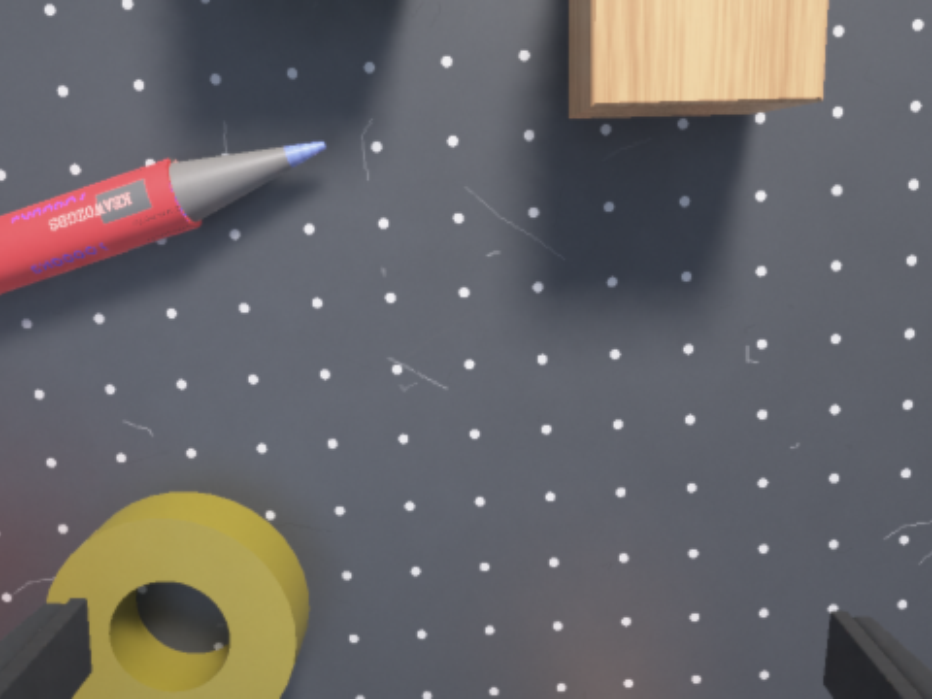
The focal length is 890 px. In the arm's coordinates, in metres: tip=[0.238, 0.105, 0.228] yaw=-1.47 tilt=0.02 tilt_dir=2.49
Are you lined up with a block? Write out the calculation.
Block: pixel (694, 57)
Spot straight below the gripper: (469, 380)
Offset right in the picture ≈ 0.043 m
Offset up in the picture ≈ 0.079 m
Picture right, in the arm's axes = (cos(yaw), sin(yaw)) = (cos(-1.47), sin(-1.47)) = (0.101, -0.995)
Picture up, in the arm's axes = (-sin(yaw), cos(yaw)) = (0.995, 0.101)
Move = offset right · picture right + offset up · picture up = 0.043 · (0.101, -0.995) + 0.079 · (0.995, 0.101) = (0.083, -0.035) m
New position = tip + move = (0.238, 0.105) + (0.083, -0.035) = (0.321, 0.070) m
Distance to move = √(0.083² + (-0.035)²) = 0.090 m
Lined up (within 0.02 m)? 0.090 ≥ 0.02, so no
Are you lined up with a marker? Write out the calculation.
Marker: pixel (61, 233)
Spot straight below the gripper: (469, 380)
Offset right in the picture ≈ -0.099 m
Offset up in the picture ≈ 0.038 m
Picture right, in the arm's axes = (cos(yaw), sin(yaw)) = (cos(-1.47), sin(-1.47)) = (0.101, -0.995)
Picture up, in the arm's axes = (-sin(yaw), cos(yaw)) = (0.995, 0.101)
Move = offset right · picture right + offset up · picture up = -0.099 · (0.101, -0.995) + 0.038 · (0.995, 0.101) = (0.028, 0.102) m
New position = tip + move = (0.238, 0.105) + (0.028, 0.102) = (0.266, 0.207) m
Distance to move = √(0.028² + 0.102²) = 0.106 m
Lined up (within 0.02 m)? 0.106 ≥ 0.02, so no
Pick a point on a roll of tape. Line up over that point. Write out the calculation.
Roll of tape: pixel (206, 560)
Spot straight below the gripper: (469, 380)
Offset right in the picture ≈ -0.067 m
Offset up in the picture ≈ -0.045 m
Picture right, in the arm's axes = (cos(yaw), sin(yaw)) = (cos(-1.47), sin(-1.47)) = (0.101, -0.995)
Picture up, in the arm's axes = (-sin(yaw), cos(yaw)) = (0.995, 0.101)
Move = offset right · picture right + offset up · picture up = -0.067 · (0.101, -0.995) + (-0.045) · (0.995, 0.101) = (-0.052, 0.062) m
New position = tip + move = (0.238, 0.105) + (-0.052, 0.062) = (0.186, 0.167) m
Distance to move = √((-0.052)² + 0.062²) = 0.081 m
Lined up before the move (within 0.02 m)? 0.081 ≥ 0.02, so no
